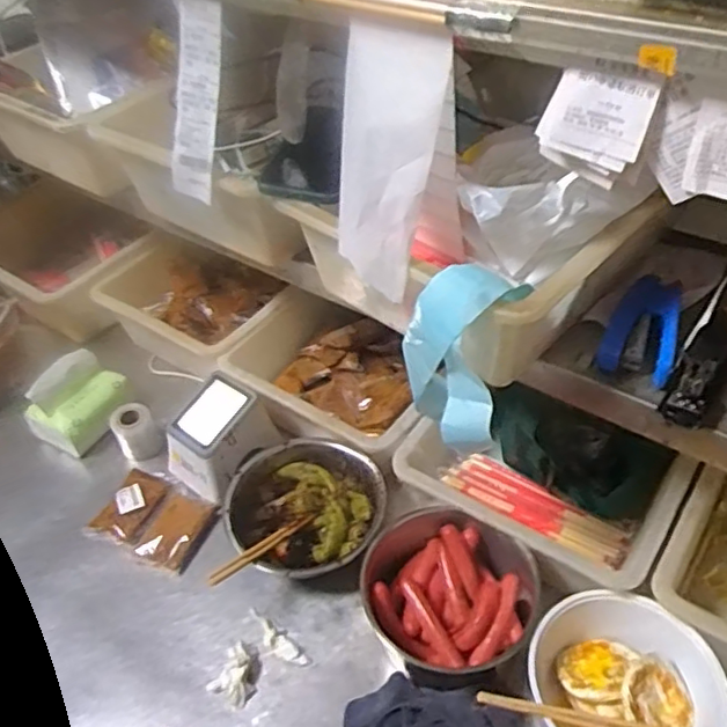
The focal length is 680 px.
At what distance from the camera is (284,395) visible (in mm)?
843

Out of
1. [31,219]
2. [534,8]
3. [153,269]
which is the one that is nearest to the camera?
[534,8]

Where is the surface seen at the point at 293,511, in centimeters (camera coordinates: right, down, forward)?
(-8.5, 17.8, 82.2)

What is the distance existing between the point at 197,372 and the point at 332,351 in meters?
0.190

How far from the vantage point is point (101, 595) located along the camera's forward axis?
0.780 metres

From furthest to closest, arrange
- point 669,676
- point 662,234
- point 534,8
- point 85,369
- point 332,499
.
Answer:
point 85,369, point 332,499, point 662,234, point 669,676, point 534,8

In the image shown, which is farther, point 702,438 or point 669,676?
point 669,676

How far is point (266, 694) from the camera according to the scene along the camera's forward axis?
0.700 metres

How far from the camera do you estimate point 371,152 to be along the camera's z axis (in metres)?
0.498

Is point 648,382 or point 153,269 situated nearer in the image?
point 648,382

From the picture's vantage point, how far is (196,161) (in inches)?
25.04

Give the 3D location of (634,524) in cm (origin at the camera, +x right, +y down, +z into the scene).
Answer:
(30.4, 18.1, 76.0)

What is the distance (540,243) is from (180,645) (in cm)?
56.5

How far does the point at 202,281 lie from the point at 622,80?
2.762 feet

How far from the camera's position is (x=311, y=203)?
580 millimetres

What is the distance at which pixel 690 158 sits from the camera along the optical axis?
0.405 meters

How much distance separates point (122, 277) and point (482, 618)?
2.401ft

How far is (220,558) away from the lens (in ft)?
2.630

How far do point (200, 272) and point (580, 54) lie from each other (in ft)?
2.752

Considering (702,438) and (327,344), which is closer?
(702,438)

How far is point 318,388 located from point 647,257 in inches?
18.80

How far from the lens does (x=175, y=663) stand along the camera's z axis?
0.731 m

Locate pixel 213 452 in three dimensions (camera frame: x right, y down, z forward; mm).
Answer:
(-185, 109, 838)
